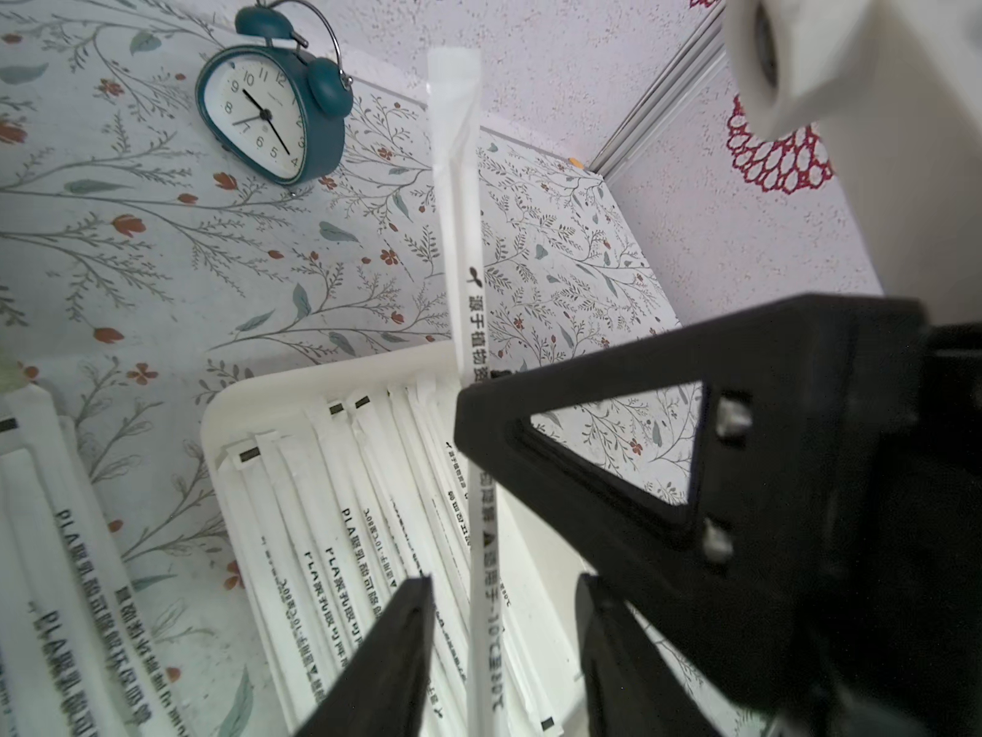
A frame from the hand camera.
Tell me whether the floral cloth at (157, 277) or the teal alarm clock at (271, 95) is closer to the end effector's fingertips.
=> floral cloth
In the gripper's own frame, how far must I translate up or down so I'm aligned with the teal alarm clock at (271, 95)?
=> up 115 mm
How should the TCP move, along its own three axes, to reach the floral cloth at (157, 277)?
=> left 209 mm, up 22 mm, forward 175 mm
